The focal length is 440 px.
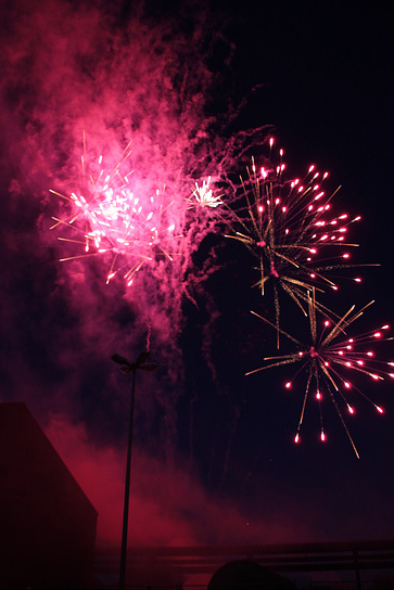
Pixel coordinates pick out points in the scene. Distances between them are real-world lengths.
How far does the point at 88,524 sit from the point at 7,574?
9.94 metres

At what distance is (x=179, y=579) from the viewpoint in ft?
108

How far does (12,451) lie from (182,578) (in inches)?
770

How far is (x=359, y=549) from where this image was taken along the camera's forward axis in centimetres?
2741

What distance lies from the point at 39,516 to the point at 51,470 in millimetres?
2391

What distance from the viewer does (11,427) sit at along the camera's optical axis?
823 inches

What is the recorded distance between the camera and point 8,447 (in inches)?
807

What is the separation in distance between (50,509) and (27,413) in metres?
5.37

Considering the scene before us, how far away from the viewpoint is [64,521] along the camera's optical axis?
24960 millimetres

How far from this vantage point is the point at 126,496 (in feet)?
47.1

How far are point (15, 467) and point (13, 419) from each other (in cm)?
221

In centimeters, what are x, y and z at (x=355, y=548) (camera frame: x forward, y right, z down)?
(2745, 952, 1531)

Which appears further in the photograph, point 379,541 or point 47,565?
point 379,541

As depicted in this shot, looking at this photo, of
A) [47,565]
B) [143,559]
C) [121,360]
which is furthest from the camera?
[143,559]

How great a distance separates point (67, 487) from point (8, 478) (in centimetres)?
636

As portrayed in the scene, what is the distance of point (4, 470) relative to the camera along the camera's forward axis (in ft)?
65.7

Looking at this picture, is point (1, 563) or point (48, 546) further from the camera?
point (48, 546)

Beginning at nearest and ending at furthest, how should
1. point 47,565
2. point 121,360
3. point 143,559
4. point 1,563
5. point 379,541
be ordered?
point 121,360 → point 1,563 → point 47,565 → point 379,541 → point 143,559

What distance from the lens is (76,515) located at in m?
26.7

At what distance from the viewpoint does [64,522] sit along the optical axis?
25.0 meters

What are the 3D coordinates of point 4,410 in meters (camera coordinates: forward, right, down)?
(20.78, -9.04, 5.47)

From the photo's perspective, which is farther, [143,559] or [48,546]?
[143,559]

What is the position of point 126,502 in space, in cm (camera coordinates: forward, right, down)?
(1429, -226, 666)
